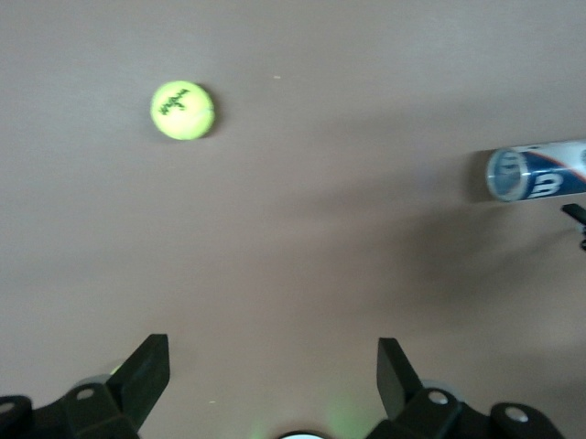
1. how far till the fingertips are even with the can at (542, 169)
289 millimetres ahead.
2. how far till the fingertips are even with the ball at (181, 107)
250 millimetres ahead.
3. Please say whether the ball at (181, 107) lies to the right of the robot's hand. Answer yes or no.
No
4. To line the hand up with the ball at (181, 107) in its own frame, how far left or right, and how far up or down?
The gripper should go 119 millimetres to the left and 172 millimetres up.
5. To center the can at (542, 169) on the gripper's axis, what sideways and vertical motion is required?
To center the can at (542, 169) on the tool axis, the gripper moves 320 millimetres to the right and 105 millimetres up.
